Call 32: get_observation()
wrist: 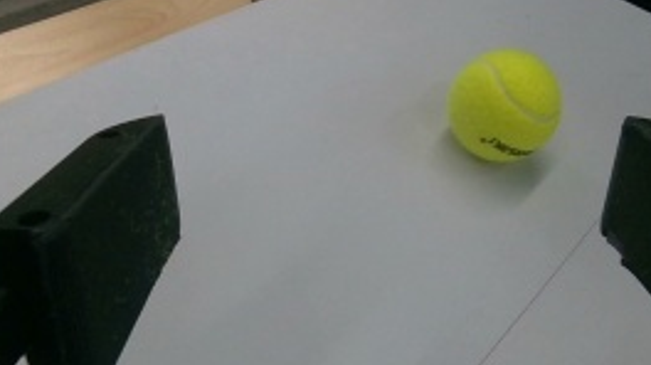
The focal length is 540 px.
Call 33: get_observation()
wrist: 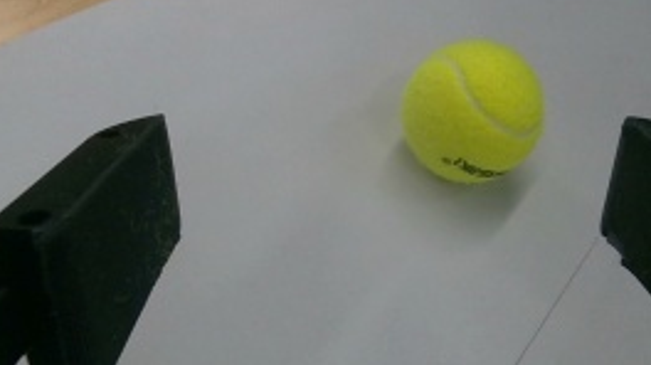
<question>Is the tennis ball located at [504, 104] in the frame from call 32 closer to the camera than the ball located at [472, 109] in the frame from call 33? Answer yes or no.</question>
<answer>no</answer>
